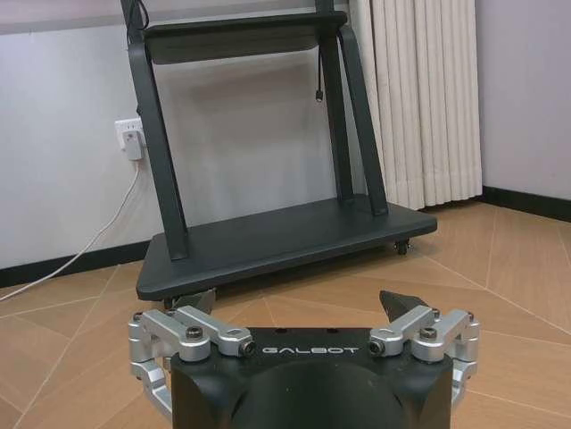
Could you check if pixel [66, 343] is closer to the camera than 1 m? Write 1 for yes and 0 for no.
1

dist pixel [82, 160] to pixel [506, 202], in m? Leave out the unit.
1.306

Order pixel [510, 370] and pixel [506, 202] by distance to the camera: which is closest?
pixel [510, 370]

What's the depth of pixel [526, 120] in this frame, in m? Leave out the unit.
0.977

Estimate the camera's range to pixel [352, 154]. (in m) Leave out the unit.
1.144

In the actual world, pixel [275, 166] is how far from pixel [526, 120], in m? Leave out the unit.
0.743

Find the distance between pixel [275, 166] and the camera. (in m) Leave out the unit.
1.148

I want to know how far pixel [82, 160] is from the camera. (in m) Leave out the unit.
1.022

